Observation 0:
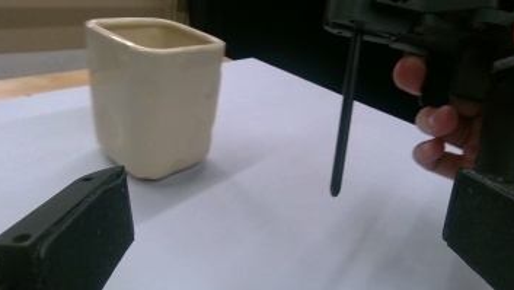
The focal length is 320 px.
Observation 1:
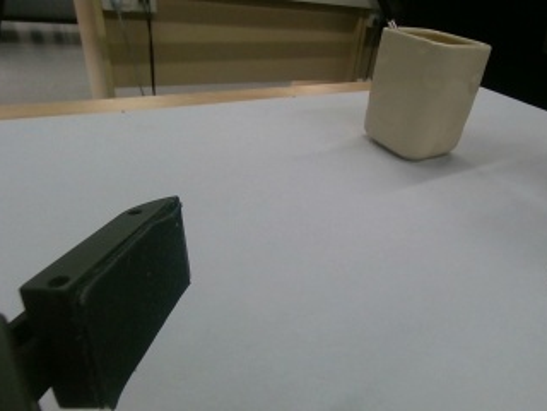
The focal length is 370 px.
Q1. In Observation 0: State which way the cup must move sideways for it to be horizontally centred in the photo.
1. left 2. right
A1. 2.

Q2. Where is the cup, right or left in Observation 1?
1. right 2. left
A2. 1.

